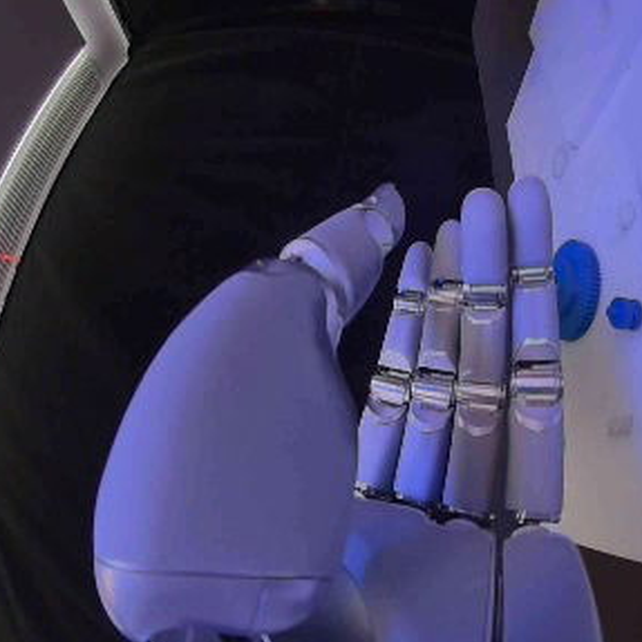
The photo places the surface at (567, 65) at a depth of 6.5 inches.
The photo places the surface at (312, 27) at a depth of 41.2 inches.
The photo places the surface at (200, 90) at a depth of 39.8 inches.
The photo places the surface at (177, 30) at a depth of 49.4 inches.
